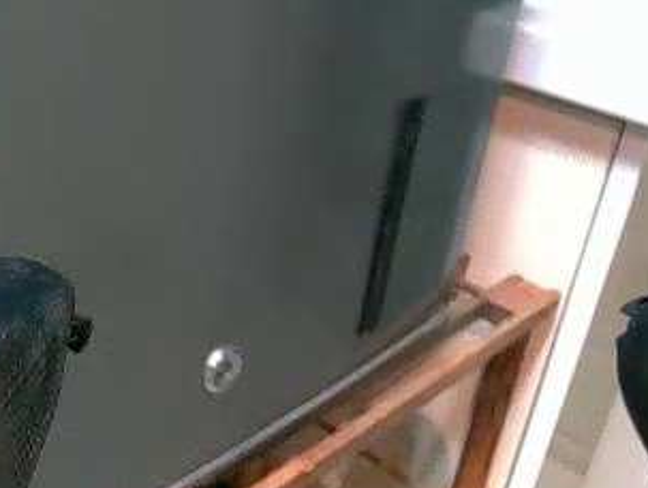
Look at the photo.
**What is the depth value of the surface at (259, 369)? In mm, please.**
361

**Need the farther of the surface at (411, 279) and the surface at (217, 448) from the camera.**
surface at (411, 279)

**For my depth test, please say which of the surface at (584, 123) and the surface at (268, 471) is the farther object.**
surface at (584, 123)

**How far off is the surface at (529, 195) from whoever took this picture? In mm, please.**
544

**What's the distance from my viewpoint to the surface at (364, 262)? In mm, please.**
397

